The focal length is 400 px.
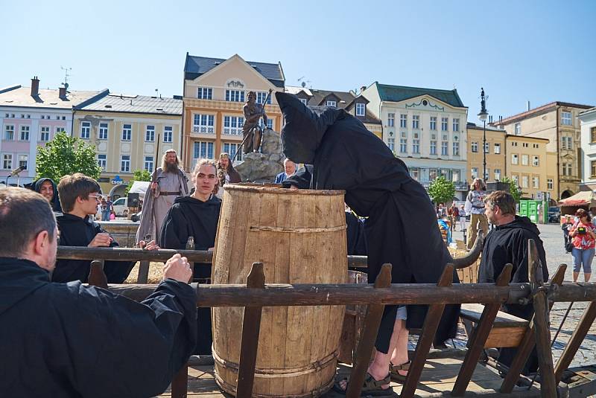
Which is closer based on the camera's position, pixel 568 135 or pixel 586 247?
pixel 586 247

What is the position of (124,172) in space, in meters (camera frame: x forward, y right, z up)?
(40.38, -17.66, 2.73)

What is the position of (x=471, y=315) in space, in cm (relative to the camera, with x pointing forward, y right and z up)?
(236, 103, -70)

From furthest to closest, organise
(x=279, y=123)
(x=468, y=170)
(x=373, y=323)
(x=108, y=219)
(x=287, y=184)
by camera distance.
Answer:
(x=468, y=170) → (x=279, y=123) → (x=108, y=219) → (x=287, y=184) → (x=373, y=323)

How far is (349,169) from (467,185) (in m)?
50.0

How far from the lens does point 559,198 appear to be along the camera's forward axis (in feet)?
169

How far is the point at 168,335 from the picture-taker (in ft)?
4.17

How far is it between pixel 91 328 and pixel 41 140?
152ft

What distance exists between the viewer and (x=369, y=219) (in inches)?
95.5

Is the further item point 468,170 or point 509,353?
point 468,170

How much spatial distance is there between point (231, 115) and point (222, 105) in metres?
1.31

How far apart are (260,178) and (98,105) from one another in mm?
37216

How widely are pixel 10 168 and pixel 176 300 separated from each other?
47.5 m

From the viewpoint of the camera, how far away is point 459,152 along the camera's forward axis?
48562 millimetres

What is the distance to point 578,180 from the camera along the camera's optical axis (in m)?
51.5

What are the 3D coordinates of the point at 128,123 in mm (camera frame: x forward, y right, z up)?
(40375, -17280, 7748)

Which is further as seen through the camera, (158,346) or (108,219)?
(108,219)

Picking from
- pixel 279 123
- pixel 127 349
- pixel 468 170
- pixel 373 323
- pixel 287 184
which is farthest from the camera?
pixel 468 170

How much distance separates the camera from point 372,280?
8.03ft

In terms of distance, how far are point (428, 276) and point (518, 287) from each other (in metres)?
0.47

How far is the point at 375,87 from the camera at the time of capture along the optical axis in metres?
47.8

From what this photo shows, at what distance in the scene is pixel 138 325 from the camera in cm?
121

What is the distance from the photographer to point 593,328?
530cm
